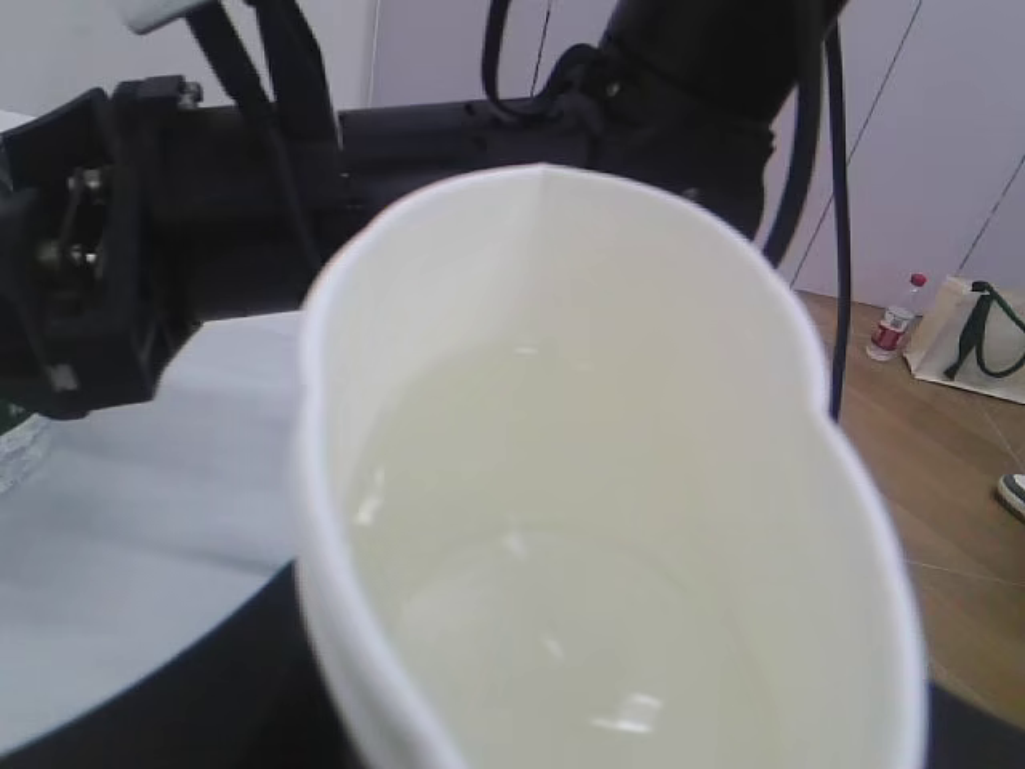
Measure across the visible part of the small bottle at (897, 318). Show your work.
Actual span ≈ 24.0 cm
Edges: (877, 359), (920, 273)
Span in pixels = √((920 − 877)² + (359 − 273)²) = 96 px
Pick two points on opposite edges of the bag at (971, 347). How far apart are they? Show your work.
Actual span ≈ 27.9 cm
Edges: (961, 389), (987, 284)
Span in pixels = √((987 − 961)² + (389 − 284)²) = 108 px
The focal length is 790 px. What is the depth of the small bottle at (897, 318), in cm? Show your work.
Distance from the camera = focal length × actual span ÷ span in pixels = 790 × 24.0 ÷ 96 = 197.5 cm
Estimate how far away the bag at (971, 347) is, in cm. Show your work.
Distance from the camera = focal length × actual span ÷ span in pixels = 790 × 27.9 ÷ 108 = 204.1 cm
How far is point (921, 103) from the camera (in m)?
1.921
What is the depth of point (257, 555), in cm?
24.4
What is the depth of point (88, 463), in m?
0.260
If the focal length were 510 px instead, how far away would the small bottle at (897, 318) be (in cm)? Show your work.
Distance from the camera = focal length × actual span ÷ span in pixels = 510 × 24.0 ÷ 96 = 127.5 cm
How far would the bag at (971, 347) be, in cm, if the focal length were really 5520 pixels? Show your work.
Distance from the camera = focal length × actual span ÷ span in pixels = 5520 × 27.9 ÷ 108 = 1426.0 cm
